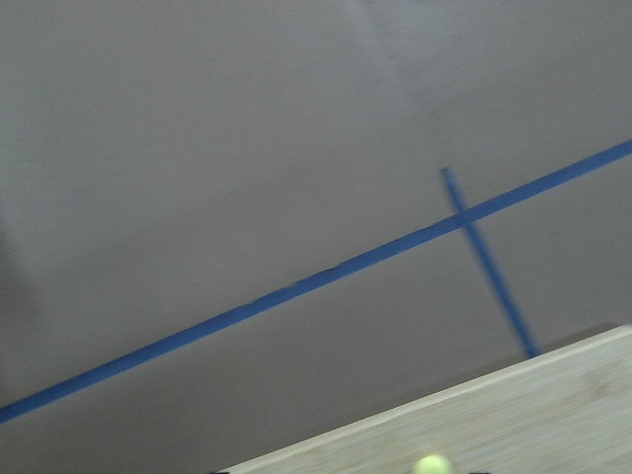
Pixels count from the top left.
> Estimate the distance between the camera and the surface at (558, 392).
29.9 centimeters
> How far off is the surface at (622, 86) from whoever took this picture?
33.8 centimeters
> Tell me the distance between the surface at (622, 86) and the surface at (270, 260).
29.0 centimeters
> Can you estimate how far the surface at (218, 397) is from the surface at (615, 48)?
38.6 centimeters
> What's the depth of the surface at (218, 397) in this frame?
31.7 centimeters
